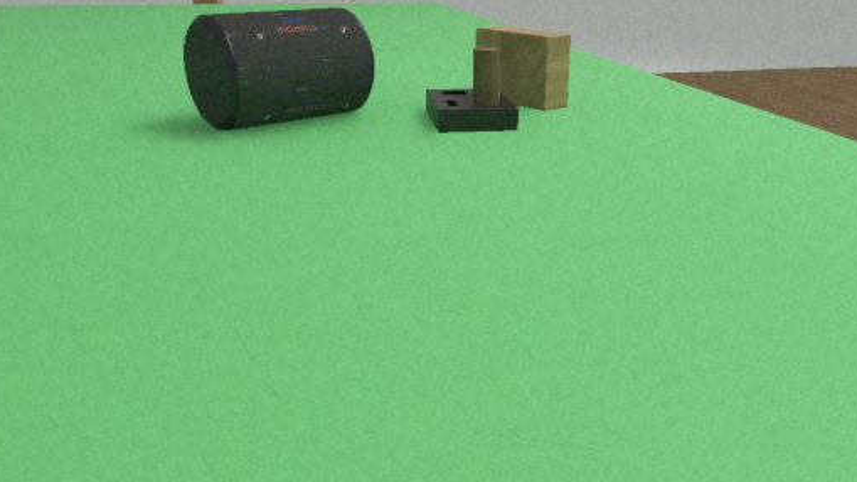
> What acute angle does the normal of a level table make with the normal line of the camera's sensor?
69°.
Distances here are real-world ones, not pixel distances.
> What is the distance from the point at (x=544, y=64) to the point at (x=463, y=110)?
10 cm.
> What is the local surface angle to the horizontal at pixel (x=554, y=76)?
90°.
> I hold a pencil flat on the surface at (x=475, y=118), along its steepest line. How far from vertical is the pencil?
2°.
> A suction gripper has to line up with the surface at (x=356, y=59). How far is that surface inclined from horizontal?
81°.
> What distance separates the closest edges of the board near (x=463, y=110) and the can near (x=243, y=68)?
4 cm.
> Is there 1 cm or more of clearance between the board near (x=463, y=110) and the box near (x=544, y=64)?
Yes.
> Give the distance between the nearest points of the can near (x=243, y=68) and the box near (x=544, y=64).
11 cm.
